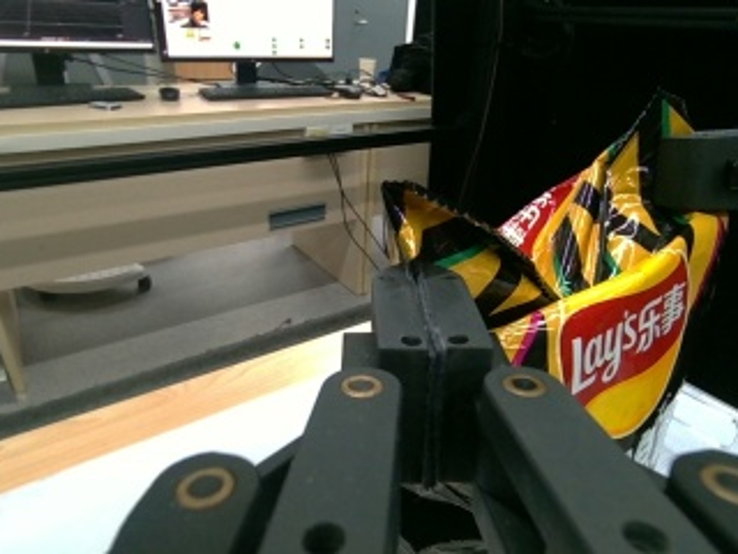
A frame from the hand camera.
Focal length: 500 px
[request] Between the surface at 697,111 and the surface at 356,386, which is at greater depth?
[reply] surface at 697,111
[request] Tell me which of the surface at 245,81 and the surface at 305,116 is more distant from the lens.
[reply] surface at 245,81
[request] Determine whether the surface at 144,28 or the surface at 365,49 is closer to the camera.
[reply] surface at 144,28
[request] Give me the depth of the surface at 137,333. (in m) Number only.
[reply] 1.66
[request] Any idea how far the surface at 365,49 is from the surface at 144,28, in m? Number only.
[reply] 3.79
